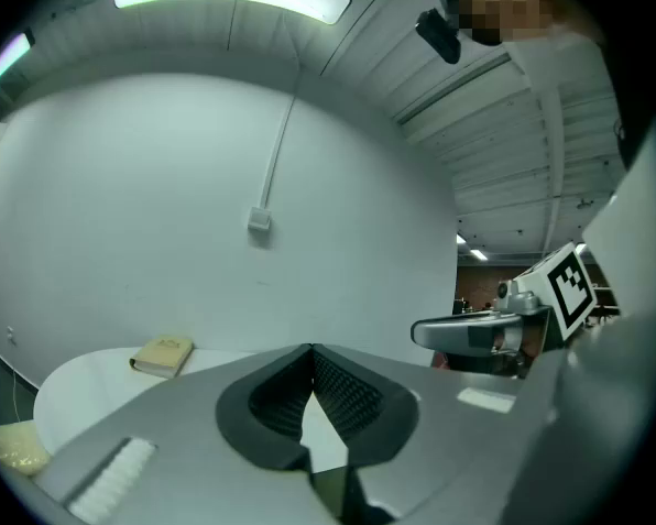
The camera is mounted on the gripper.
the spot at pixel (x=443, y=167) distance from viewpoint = 1548 mm
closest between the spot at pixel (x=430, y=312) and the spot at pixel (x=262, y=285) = the spot at pixel (x=262, y=285)
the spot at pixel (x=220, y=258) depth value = 587 mm
